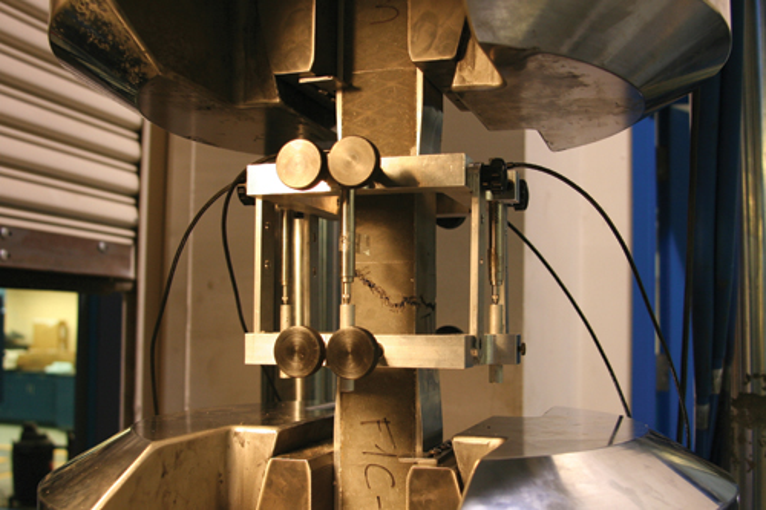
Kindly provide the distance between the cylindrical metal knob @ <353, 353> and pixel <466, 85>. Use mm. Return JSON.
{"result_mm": 275}
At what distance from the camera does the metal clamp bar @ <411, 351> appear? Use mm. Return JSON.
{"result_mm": 879}
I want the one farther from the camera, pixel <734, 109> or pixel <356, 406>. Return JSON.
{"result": "pixel <734, 109>"}
